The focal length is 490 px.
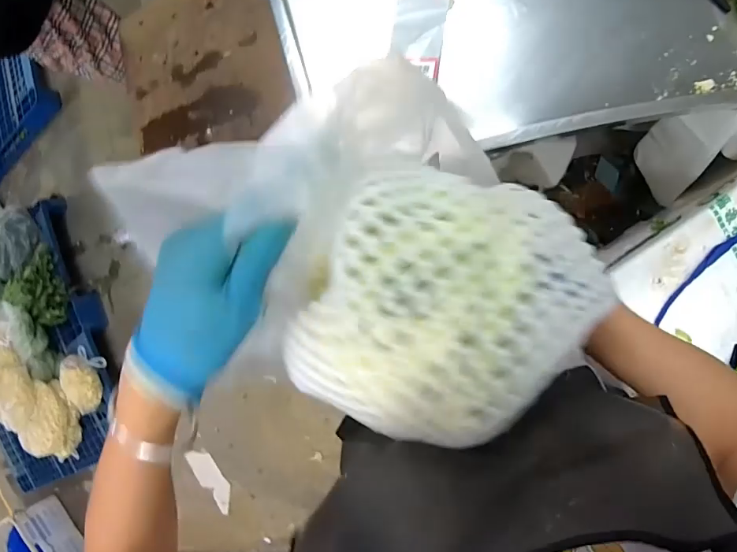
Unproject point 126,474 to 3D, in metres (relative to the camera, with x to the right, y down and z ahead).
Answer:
(-0.166, 0.127, 0.277)

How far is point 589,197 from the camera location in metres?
1.295

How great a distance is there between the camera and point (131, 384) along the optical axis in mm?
264

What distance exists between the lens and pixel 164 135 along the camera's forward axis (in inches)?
37.44

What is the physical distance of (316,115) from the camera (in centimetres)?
25.4

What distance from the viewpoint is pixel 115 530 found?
0.907 ft

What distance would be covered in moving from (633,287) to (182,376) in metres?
0.675

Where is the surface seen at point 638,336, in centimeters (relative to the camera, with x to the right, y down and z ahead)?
(22.4, 4.5, 35.8)

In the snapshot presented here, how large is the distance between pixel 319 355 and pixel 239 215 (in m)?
0.090

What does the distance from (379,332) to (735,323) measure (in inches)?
28.61

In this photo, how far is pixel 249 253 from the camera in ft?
0.823

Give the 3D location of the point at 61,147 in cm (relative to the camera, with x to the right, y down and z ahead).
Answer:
(-135.0, -61.2, 178.1)

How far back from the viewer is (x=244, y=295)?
0.255 metres

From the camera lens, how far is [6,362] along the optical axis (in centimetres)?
145.1

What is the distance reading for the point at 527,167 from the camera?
2.705 feet
